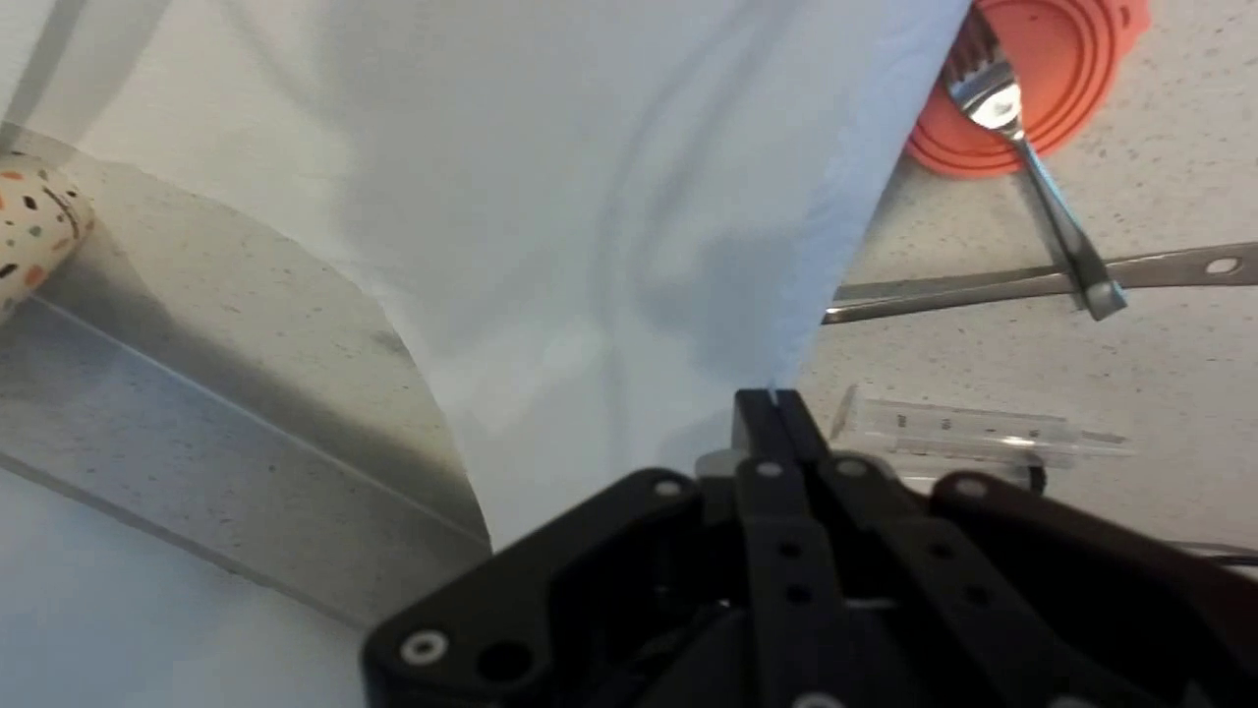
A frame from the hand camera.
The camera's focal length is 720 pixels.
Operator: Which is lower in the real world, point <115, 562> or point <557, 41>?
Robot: Point <557, 41>.
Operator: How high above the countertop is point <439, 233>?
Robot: Around 2.4 cm.
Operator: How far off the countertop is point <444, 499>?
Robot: Around 0.0 cm.
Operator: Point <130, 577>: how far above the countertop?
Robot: Around 9.9 cm.
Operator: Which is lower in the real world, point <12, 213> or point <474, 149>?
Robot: Point <474, 149>.
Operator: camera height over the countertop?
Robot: Around 33.0 cm.
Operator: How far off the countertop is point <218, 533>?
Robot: Around 6.2 cm.
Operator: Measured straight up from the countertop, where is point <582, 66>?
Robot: Around 2.2 cm.
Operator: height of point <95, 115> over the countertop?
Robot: Around 0.0 cm.
